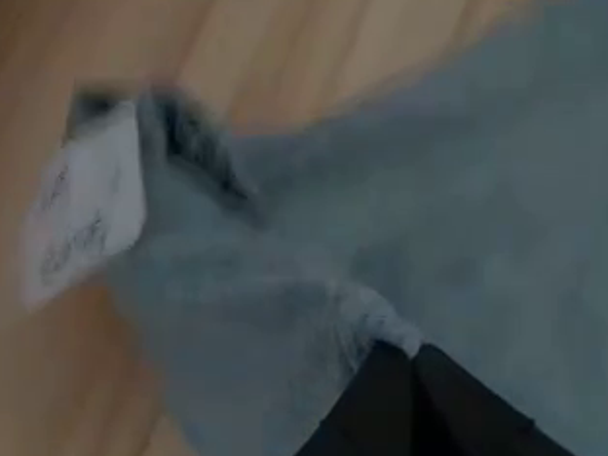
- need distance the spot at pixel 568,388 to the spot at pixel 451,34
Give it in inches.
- roughly 5.3 inches
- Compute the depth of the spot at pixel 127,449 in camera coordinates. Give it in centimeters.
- roughly 21.2 centimeters
